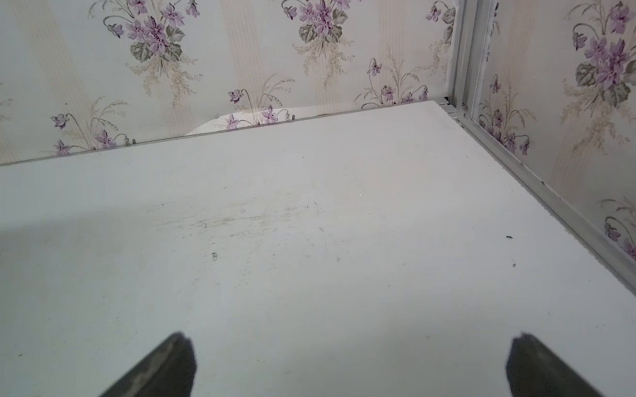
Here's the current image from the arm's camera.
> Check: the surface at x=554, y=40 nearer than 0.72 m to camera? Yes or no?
Yes
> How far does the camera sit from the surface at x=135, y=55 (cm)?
43.1 cm
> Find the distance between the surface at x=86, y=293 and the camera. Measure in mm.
274 mm
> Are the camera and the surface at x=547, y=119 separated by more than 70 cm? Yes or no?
No
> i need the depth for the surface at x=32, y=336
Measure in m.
0.253 m
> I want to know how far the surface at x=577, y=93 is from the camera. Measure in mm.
320 mm
